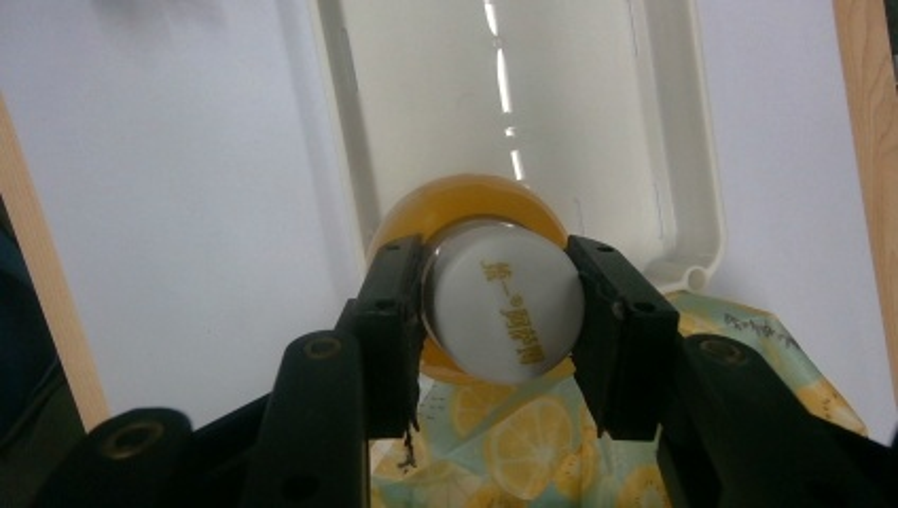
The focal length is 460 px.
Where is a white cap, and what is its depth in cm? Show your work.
Pixel: (503, 291)
Endpoints: (427, 278), (580, 329)
Size in pixels = √((580 - 427)² + (329 - 278)²) = 161 px
Real size ≈ 3.2 cm
Depth = focal length · real size / size in pixels = 460 · 3.2 / 161 = 9.1 cm
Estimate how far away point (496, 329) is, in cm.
8.9
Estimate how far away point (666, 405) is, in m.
0.078
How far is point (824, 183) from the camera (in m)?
0.317
